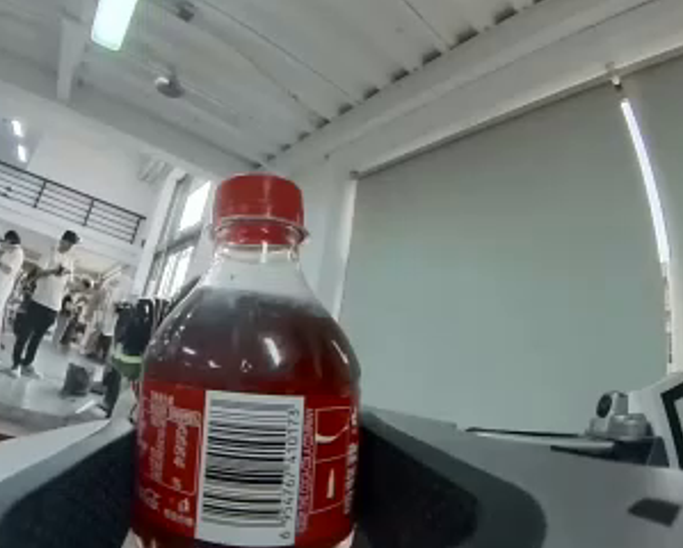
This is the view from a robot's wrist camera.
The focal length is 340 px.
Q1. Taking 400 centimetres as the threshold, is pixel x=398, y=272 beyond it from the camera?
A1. No

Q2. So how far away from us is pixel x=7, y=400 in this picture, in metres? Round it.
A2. 1.78 metres

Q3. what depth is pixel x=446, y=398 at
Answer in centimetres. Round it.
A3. 169 centimetres

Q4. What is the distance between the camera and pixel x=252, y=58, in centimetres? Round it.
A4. 190 centimetres

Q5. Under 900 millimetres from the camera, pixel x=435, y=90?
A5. No

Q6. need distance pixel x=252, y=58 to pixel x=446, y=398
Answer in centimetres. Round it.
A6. 224 centimetres

